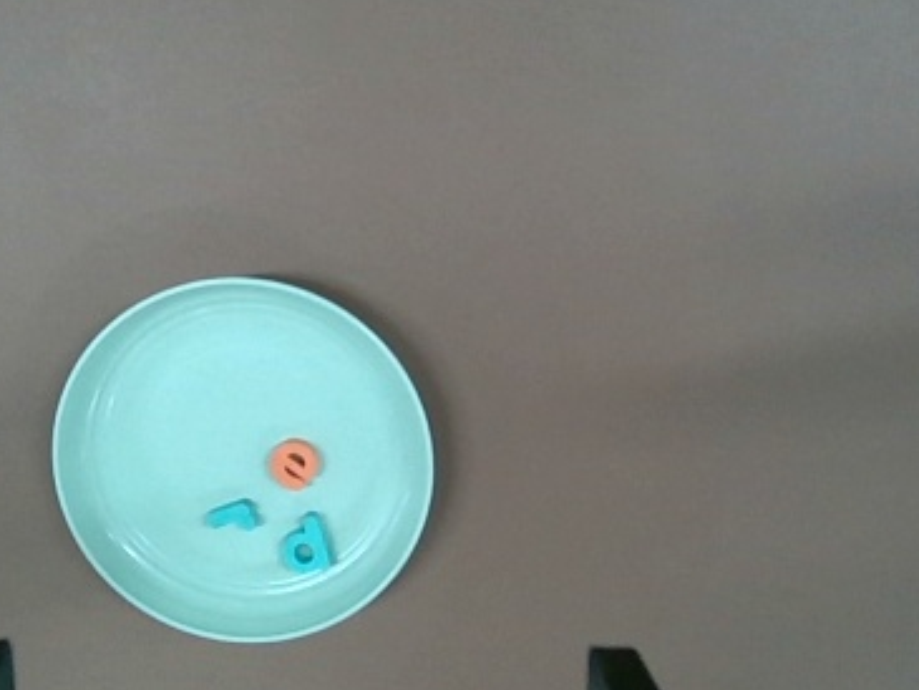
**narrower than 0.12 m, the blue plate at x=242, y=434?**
no

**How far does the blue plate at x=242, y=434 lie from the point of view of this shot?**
Looks like 0.522 m.

